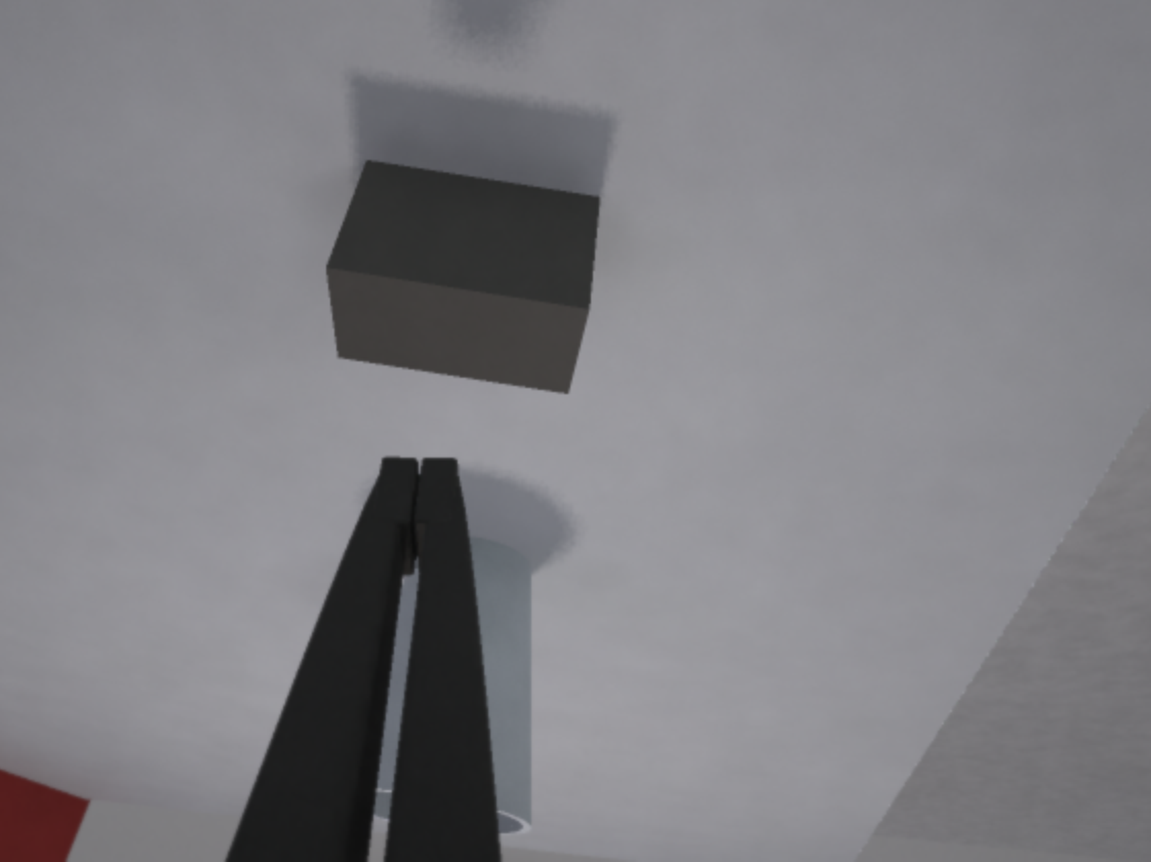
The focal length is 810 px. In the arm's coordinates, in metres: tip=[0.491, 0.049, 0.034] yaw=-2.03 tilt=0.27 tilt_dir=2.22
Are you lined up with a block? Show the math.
Block: at (464, 276)
Where the gripper would land: (458, 321)
Error right in the picture ~ 0.001 m
Error up in the picture ~ 0.011 m
Picture right, in the arm's axes = (cos(yaw), sin(yaw)) = (cos(-2.03), sin(-2.03)) = (-0.443, -0.896)
Picture up, in the arm's axes = (-sin(yaw), cos(yaw)) = (0.896, -0.443)
Move = error right * picture right + error up * picture up = 0.001 * (-0.443, -0.896) + 0.011 * (0.896, -0.443) = (0.009, -0.006) m
New position = tip + move = (0.491, 0.049) + (0.009, -0.006) = (0.500, 0.043) m
Distance to move = sqrt(0.009**2 + (-0.006)**2) = 0.011 m
Lined up (within 0.02 m)? 0.011 < 0.02, so yes
